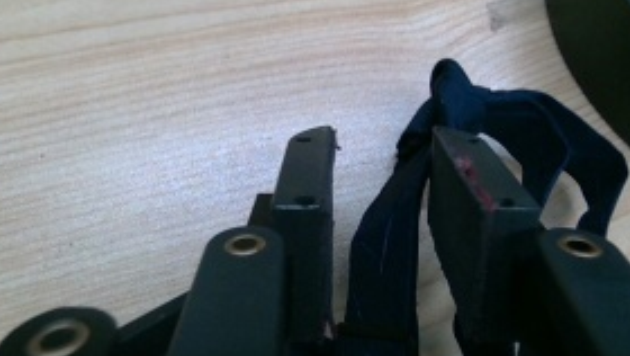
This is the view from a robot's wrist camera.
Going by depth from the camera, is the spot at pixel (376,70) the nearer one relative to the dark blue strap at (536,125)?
no
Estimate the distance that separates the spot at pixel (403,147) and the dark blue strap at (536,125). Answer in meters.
around 0.03 m
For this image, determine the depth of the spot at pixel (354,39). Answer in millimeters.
around 140 mm
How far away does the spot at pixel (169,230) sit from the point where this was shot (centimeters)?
around 12 cm
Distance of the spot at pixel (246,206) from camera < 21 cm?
yes
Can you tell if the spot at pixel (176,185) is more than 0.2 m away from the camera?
no
